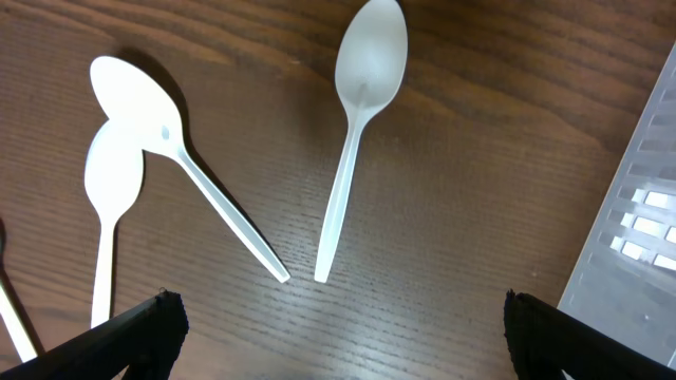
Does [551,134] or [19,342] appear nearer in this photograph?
[551,134]

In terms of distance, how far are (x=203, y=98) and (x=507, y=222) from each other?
0.200 meters

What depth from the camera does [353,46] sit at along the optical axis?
18.8 cm

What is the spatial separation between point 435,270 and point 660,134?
0.141 metres

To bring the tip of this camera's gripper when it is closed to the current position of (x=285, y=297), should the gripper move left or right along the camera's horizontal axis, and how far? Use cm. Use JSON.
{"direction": "left", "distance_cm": 3.5}

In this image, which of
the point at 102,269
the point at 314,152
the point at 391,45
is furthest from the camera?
the point at 102,269

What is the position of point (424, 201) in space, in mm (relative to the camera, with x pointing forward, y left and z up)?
(210, -51, -6)

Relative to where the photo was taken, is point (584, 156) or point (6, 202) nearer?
point (584, 156)

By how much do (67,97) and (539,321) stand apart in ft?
0.885

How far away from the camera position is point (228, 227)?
8.65 inches

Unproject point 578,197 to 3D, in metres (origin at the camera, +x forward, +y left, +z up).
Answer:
(0.204, -0.142, -0.004)

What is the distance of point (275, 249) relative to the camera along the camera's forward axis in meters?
0.220

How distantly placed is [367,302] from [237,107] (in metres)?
0.148

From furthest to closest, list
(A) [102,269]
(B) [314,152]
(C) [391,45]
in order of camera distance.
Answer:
(A) [102,269] > (B) [314,152] > (C) [391,45]

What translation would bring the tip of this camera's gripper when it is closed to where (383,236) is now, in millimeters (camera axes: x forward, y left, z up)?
(120, -28, 5)

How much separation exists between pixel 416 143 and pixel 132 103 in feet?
0.553

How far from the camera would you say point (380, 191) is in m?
0.210

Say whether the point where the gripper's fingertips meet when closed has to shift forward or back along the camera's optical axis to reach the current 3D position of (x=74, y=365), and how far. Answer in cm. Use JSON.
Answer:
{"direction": "back", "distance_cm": 3.7}

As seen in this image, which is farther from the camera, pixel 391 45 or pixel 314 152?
pixel 314 152

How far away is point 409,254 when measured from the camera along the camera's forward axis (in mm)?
216

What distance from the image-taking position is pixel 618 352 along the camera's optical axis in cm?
6.1

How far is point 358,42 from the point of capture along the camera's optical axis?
187 mm

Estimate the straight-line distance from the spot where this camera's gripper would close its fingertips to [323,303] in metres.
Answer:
0.136

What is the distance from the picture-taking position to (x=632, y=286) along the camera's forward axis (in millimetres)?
169

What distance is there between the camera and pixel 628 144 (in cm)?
19.6

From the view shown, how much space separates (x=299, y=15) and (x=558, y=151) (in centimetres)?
17.0

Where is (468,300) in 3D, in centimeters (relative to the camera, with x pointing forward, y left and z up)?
(21.8, -8.1, -7.0)
